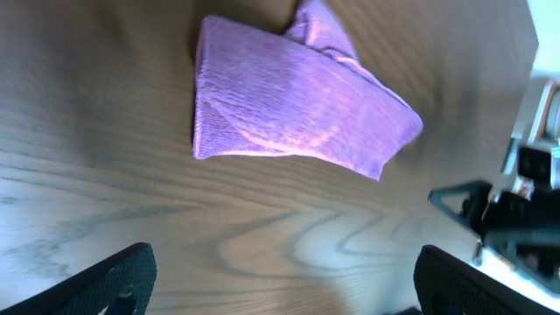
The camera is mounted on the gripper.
Which of the surface at (20, 206) or the surface at (237, 261) is the shorter distance from the camera?
Answer:
Going with the surface at (20, 206).
If you measured from the camera, would the surface at (126, 257) or the surface at (192, 240) be closer?
Answer:
That's the surface at (126, 257).
What is the distance between the camera and the surface at (214, 167)?
Answer:
Approximately 230 millimeters.
In this image, which is closer: the surface at (127, 288) or the surface at (408, 128)?
Answer:
The closer one is the surface at (127, 288).
